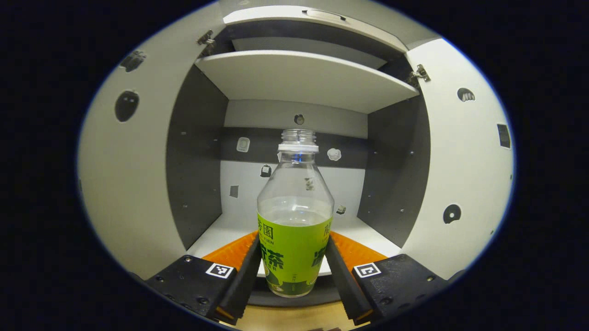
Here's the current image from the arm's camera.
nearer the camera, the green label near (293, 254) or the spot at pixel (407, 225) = green label near (293, 254)
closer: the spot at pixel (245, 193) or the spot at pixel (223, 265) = spot at pixel (223, 265)
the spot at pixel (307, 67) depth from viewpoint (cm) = 22.8
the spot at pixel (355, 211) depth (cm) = 48.8
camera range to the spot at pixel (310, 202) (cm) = 10.1
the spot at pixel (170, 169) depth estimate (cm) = 17.9
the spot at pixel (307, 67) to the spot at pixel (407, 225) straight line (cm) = 44.5
